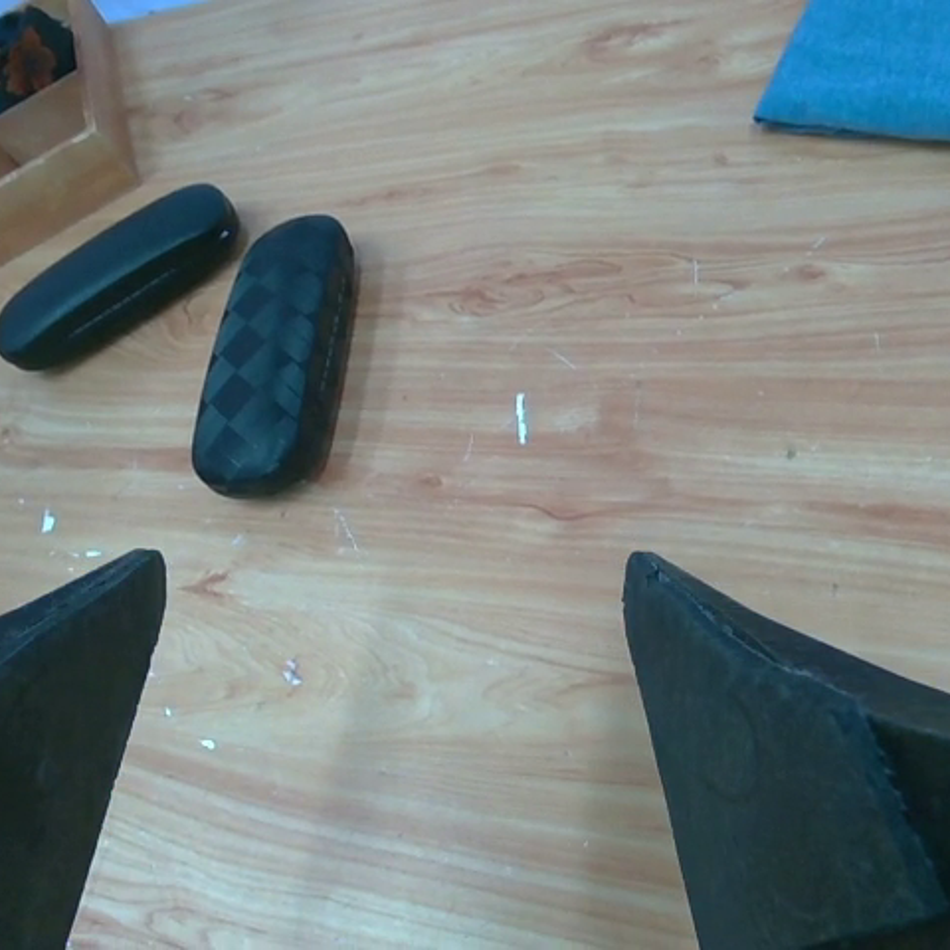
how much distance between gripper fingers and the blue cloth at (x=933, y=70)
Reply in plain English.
I estimate 35 cm.

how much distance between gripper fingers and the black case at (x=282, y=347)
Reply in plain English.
I estimate 22 cm.

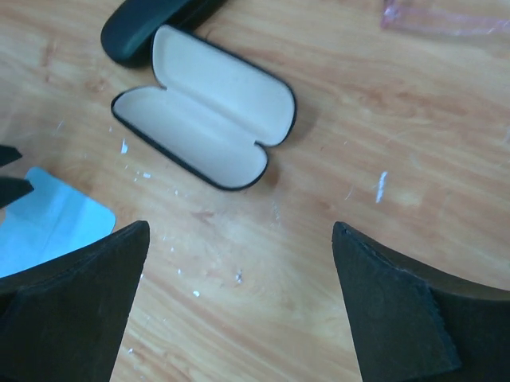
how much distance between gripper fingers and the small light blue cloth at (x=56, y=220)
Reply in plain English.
I estimate 28 cm.

